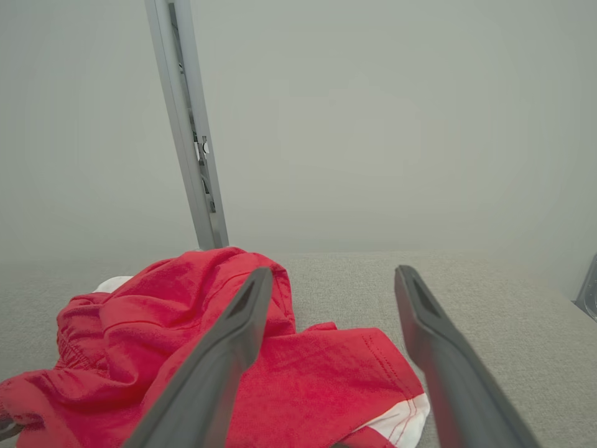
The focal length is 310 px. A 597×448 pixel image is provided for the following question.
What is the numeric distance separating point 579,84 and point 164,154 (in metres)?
0.843

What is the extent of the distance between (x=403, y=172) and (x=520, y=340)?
0.438m

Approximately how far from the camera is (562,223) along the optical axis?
2.113 feet

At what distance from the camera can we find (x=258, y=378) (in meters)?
0.211

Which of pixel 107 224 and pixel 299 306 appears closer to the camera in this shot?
pixel 299 306

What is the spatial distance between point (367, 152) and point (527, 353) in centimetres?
47.1

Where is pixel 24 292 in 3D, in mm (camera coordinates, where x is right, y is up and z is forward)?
(-324, -81, 382)

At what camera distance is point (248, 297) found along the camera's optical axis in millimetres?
92

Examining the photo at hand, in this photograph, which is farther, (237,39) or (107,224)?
(107,224)

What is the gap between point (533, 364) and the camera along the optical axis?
9.28 inches

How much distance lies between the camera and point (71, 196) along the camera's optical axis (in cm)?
71.6

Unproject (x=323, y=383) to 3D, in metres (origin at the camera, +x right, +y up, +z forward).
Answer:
(0.016, -0.109, 0.208)

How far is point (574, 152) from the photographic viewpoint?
581 mm

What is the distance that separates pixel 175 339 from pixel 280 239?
1.738ft

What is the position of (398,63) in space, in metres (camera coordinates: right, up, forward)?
(0.186, 0.302, 0.561)

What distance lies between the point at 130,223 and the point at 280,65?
0.485 meters

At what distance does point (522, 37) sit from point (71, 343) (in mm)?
769

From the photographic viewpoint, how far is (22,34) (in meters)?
0.584

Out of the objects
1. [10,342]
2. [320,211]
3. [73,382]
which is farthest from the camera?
[320,211]

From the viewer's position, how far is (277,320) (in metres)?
0.227

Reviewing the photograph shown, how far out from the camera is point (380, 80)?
57.8 centimetres

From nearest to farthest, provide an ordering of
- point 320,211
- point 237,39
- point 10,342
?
point 10,342, point 237,39, point 320,211

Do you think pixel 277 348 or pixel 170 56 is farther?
pixel 170 56
